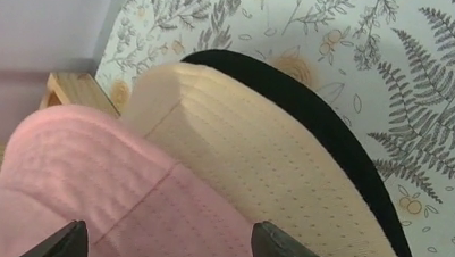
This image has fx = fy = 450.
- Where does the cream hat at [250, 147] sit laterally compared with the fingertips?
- 3 centimetres to the right
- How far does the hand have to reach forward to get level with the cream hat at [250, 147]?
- 4 centimetres
